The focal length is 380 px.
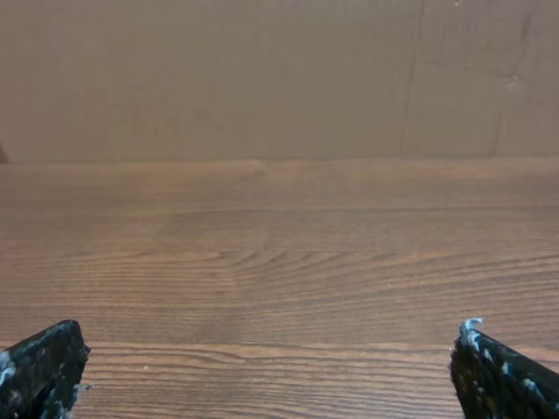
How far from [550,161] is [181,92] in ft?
1.89

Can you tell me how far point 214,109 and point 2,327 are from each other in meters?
0.40

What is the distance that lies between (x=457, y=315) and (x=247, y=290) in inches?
7.26

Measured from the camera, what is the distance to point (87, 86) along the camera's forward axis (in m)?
0.58

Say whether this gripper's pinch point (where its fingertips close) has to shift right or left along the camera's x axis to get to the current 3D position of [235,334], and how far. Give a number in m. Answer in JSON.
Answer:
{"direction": "left", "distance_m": 0.034}

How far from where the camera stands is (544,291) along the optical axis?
0.34m

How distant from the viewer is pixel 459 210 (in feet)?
1.53

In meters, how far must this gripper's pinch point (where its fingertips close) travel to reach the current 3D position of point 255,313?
0.24

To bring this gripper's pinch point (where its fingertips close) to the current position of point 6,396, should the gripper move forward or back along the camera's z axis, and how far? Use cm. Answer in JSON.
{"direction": "back", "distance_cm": 2.8}

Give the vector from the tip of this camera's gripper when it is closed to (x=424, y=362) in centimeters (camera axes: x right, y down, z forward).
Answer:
(11.1, 8.0, 18.7)

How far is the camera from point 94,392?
0.27 metres

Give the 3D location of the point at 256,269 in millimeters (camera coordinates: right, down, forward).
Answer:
(-23, 60, 382)

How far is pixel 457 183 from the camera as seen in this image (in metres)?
0.53

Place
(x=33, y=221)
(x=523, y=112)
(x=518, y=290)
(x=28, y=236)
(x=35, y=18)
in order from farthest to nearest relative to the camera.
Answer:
(x=523, y=112)
(x=35, y=18)
(x=33, y=221)
(x=28, y=236)
(x=518, y=290)

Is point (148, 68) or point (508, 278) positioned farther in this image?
point (148, 68)

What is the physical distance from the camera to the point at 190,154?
2.076 ft

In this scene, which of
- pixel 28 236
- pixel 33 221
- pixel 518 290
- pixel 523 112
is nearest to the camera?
pixel 518 290

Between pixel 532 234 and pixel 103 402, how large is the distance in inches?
17.49

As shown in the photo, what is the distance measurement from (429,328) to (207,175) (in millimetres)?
385

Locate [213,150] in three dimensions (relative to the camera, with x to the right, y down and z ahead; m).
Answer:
(-0.110, -0.098, 0.629)

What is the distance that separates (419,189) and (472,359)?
1.502 ft

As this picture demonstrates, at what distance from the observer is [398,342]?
299mm

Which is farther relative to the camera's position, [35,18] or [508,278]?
[35,18]

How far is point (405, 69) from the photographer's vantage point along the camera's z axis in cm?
55.4

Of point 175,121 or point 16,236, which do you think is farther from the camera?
point 175,121

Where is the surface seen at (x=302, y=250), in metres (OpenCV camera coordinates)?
(0.024, 0.044, 0.405)

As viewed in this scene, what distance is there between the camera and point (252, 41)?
0.54m
